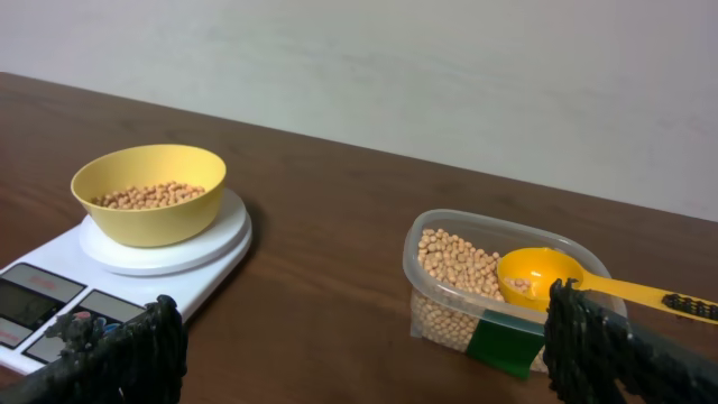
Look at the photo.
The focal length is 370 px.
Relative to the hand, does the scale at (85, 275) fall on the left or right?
The scale at (85, 275)? left.

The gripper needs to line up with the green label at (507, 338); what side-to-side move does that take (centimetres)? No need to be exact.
Should be 11 centimetres to the right.

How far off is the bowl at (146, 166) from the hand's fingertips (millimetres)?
It measures 328 millimetres.

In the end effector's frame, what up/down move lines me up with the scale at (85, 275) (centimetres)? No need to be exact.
In the gripper frame, the vertical correction needed to align with the scale at (85, 275) is 10 centimetres down.

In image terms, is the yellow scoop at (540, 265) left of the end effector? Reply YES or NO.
NO.

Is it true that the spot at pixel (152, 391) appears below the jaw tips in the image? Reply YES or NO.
YES.

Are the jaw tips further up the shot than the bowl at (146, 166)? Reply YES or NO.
NO.

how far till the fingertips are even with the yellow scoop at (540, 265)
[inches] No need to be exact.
Still 8 inches.

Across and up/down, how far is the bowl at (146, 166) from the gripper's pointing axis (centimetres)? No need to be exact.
To center the bowl at (146, 166) on the tool axis, the gripper moves 20 centimetres to the left and 4 centimetres down.

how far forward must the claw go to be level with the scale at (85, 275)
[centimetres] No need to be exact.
16 centimetres from the fingertips.

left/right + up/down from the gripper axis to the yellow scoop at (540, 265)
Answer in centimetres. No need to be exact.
It's 16 centimetres to the right and 11 centimetres down.

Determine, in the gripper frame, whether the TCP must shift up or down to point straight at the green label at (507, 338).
In gripper coordinates, pointing straight at the green label at (507, 338) requires the gripper to move down.

